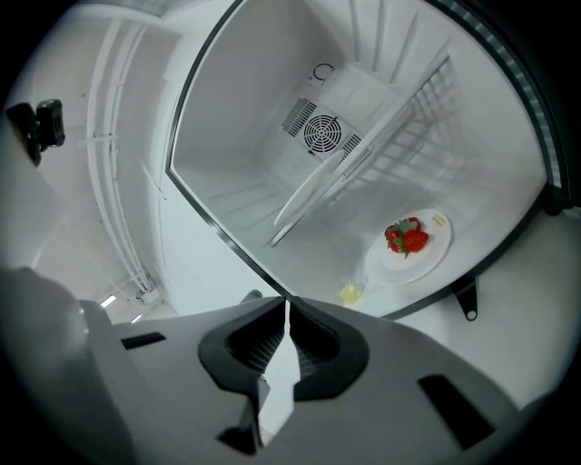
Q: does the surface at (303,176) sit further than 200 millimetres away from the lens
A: yes
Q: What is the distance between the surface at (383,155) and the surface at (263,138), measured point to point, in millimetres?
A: The estimated distance from the surface at (263,138) to the surface at (383,155) is 286 millimetres.
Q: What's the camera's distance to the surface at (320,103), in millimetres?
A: The surface at (320,103) has a depth from the camera of 230 millimetres.
